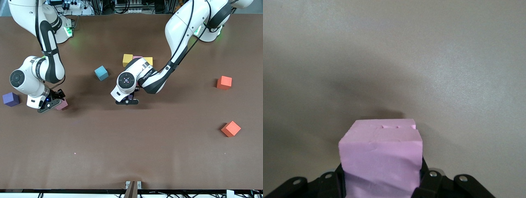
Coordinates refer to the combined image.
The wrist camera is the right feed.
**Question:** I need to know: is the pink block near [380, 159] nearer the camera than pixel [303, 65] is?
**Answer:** yes

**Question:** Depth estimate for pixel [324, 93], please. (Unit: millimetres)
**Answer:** 201

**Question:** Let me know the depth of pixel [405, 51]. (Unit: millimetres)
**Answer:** 186

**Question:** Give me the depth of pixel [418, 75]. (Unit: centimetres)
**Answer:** 18.8

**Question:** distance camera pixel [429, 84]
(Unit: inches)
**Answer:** 7.4

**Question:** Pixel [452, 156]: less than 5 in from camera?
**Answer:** no

